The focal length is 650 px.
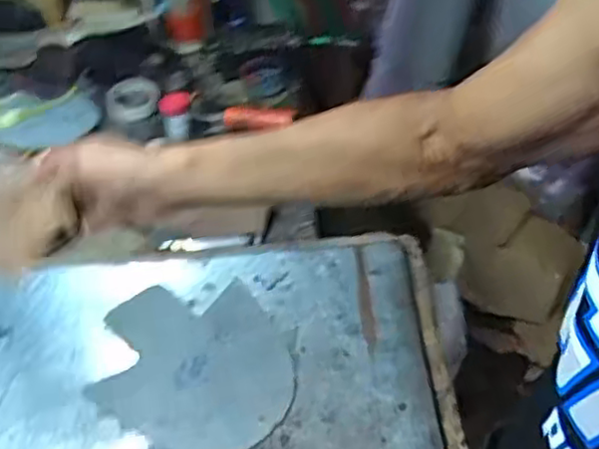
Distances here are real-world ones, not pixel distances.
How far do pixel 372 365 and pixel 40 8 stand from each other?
110.0cm

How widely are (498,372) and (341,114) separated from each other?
1.308 metres

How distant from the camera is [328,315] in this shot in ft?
2.234

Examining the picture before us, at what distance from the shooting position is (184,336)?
26.54 inches

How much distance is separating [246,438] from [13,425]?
0.221m

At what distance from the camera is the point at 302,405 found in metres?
0.611

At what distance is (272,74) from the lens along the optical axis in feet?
3.785

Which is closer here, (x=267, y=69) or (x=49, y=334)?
(x=49, y=334)

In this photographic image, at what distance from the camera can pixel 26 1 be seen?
4.170 feet

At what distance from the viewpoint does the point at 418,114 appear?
1.593 ft

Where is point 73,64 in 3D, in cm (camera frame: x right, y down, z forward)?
(-40.5, -28.7, 112.0)

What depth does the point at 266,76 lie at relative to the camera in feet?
3.774

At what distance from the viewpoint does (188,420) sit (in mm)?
604

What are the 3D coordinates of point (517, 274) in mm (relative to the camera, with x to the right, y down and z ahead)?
(569, 128, 1776)

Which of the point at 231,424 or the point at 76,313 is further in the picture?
the point at 76,313

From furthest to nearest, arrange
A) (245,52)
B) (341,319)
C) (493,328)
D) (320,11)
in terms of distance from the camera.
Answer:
(493,328) → (320,11) → (245,52) → (341,319)

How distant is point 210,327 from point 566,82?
0.445 m

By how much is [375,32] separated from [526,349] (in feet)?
4.320

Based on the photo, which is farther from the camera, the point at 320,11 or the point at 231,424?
the point at 320,11

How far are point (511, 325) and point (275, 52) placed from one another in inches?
39.44

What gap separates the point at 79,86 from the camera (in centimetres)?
109.2

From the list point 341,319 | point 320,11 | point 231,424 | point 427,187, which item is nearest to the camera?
point 427,187

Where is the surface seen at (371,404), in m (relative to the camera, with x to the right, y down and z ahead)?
(0.064, 0.162, 0.607)
